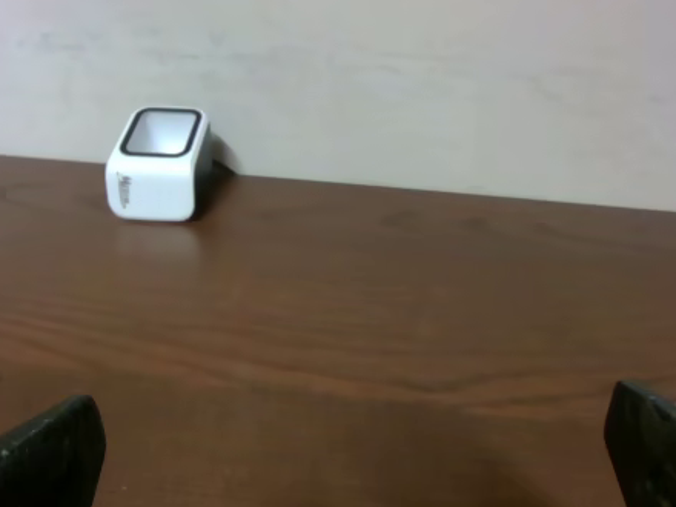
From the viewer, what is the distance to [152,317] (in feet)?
1.266

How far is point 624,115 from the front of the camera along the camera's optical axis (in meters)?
0.544

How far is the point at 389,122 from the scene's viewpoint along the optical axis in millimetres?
555

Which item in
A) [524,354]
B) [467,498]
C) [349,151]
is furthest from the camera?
[349,151]

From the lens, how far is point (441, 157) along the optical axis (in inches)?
22.64

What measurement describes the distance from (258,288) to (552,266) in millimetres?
280

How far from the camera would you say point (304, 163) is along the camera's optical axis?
0.592 metres

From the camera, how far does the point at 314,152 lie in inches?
22.97

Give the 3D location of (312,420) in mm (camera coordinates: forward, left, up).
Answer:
(310, 16, -104)

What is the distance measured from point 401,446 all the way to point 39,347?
0.260 m

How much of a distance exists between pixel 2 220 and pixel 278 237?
284 millimetres

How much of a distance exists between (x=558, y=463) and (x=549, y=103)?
0.395m

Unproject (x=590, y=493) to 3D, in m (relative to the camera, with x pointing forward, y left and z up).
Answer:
(0.273, -0.140, -0.133)

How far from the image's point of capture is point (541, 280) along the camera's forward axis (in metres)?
0.455

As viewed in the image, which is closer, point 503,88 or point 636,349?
point 636,349

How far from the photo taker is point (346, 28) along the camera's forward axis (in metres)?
0.508

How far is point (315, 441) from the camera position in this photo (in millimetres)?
297

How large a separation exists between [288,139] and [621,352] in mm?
401

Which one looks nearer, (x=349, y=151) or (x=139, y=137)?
(x=139, y=137)

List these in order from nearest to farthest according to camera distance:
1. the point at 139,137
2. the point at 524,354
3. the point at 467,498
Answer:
the point at 467,498 < the point at 524,354 < the point at 139,137

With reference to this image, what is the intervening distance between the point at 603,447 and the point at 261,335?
0.238m

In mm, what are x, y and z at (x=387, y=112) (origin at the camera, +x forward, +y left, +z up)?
(550, -55, 155)

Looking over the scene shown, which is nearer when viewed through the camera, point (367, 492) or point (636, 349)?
point (367, 492)
